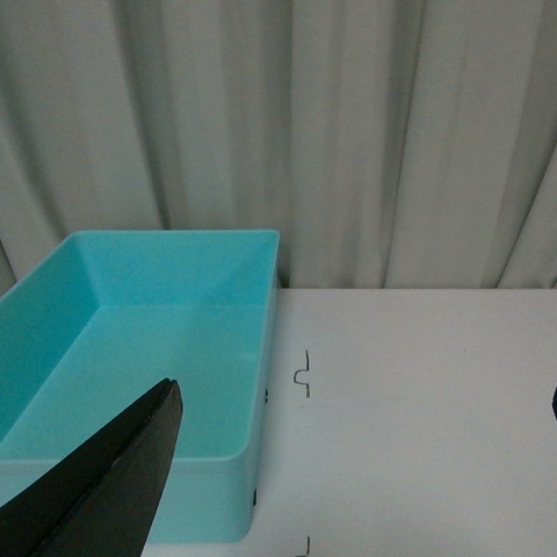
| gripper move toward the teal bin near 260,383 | left 2.1 inches, then down 6.8 inches, then forward 7.5 inches |
